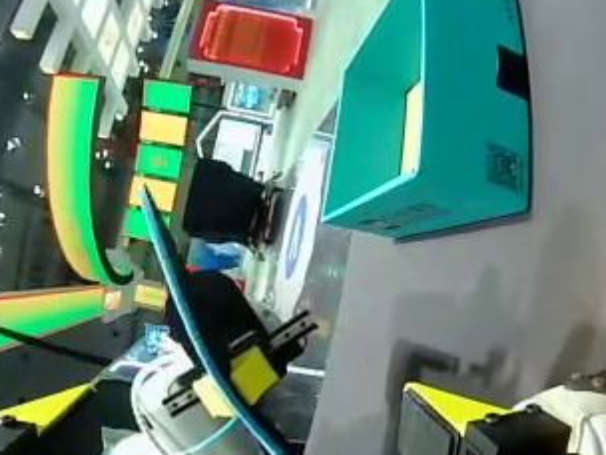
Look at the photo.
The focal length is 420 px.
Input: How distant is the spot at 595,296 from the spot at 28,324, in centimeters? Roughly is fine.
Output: roughly 867 cm
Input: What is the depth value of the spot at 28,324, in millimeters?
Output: roughly 6755 mm
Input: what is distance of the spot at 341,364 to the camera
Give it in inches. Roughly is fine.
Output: roughly 35 in
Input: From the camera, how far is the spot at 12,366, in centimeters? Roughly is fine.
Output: roughly 643 cm
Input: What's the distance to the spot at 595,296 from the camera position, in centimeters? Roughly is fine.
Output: roughly 29 cm
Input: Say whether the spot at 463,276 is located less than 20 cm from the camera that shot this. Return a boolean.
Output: false
